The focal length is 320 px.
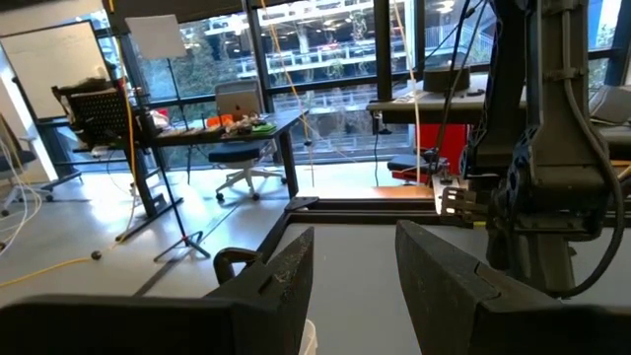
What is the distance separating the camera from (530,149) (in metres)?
0.297

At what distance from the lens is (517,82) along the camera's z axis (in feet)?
1.414

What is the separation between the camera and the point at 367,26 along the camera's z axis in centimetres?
300.9

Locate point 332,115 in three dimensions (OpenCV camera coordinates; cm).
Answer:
(14.7, -67.9, 334.4)

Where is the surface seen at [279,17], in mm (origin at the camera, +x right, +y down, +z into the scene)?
(-384, -1602, 3110)

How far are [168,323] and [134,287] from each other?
2286 millimetres

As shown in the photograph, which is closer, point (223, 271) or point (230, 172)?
point (223, 271)

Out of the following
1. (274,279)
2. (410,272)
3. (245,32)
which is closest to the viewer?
(274,279)

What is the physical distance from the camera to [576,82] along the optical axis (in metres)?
0.293

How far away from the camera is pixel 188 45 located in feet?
10.846

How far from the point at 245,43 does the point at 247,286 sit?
354.8 cm

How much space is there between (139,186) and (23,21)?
247.9cm

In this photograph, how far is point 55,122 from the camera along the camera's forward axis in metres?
3.607

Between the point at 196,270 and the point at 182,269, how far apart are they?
10.6cm

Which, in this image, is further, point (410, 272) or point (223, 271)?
point (223, 271)

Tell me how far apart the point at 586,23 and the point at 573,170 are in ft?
0.452

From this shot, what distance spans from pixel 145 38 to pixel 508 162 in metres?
3.302

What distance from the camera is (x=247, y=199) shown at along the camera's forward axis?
300.5 cm

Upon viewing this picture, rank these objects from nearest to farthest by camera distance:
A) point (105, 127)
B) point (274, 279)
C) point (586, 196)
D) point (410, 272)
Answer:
point (274, 279) < point (410, 272) < point (586, 196) < point (105, 127)

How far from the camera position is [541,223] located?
320 mm

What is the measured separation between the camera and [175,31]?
9.600ft

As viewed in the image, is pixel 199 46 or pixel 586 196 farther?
pixel 199 46

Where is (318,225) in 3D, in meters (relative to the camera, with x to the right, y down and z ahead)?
(0.001, 0.086, 0.619)
